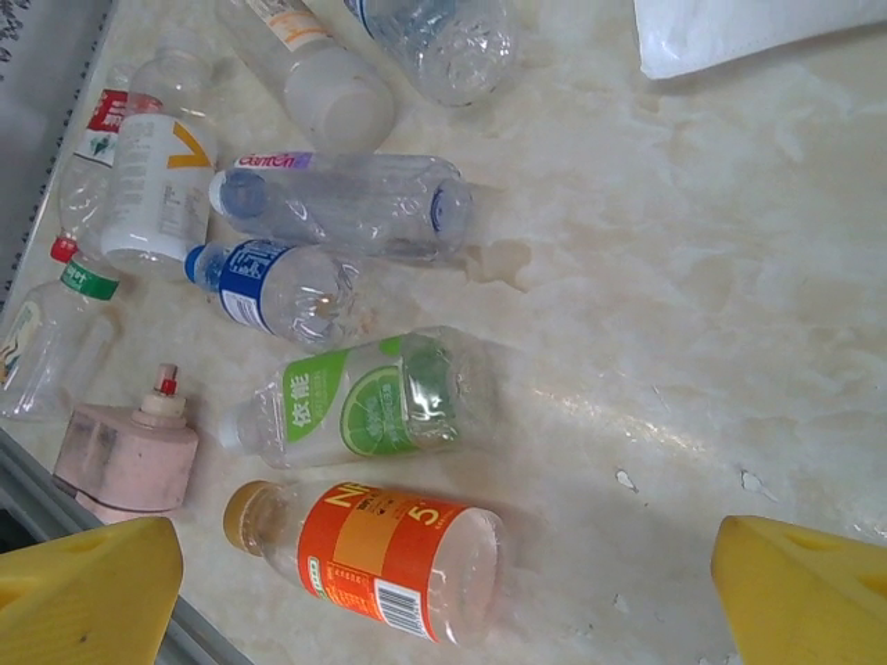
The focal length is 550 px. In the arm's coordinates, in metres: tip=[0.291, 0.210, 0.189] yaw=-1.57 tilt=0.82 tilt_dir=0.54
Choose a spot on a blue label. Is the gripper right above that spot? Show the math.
Blue label: pixel (247, 266)
Where the gripper would land: (636, 493)
Gap right in the image ≈ -0.190 m
Gap up in the image ≈ 0.123 m
Image right, in the arm's axes = (cos(yaw), sin(yaw)) = (cos(-1.57), sin(-1.57)) = (0.001, -1.000)
Image up, in the arm's axes = (-sin(yaw), cos(yaw)) = (1.000, 0.001)
Move = gap right * image right + gap up * image up = -0.190 * (0.001, -1.000) + 0.123 * (1.000, 0.001) = (0.123, 0.190) m
Target = tip + move = (0.291, 0.210) + (0.123, 0.190) = (0.414, 0.400) m
Length of the move = sqrt(0.123^2 + 0.190^2) = 0.226 m
Lined up (within 0.02 m)? 0.226 >= 0.02, so no
